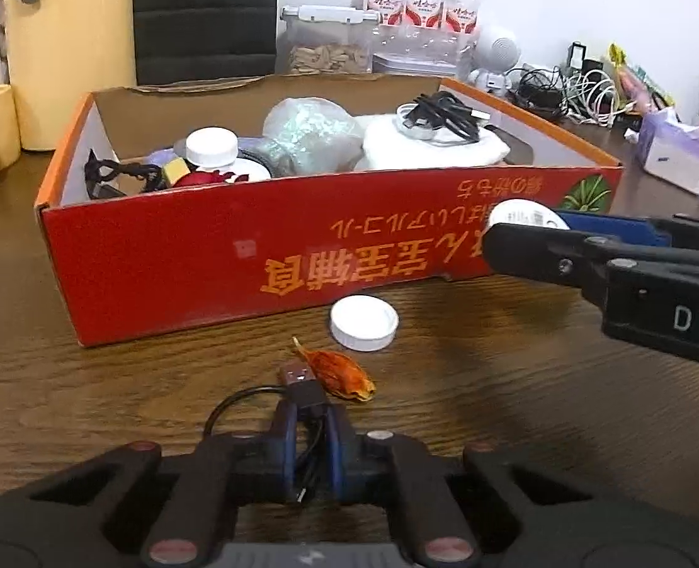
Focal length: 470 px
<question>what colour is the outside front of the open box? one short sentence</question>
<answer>The front of the box is red.</answer>
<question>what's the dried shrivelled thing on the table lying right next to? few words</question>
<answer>a USB plug on a black cable</answer>
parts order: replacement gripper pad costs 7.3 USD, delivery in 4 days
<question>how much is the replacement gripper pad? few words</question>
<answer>7.3 USD</answer>
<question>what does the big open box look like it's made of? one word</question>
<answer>Cardboard</answer>
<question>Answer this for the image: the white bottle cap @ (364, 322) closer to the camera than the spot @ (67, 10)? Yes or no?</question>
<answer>yes</answer>
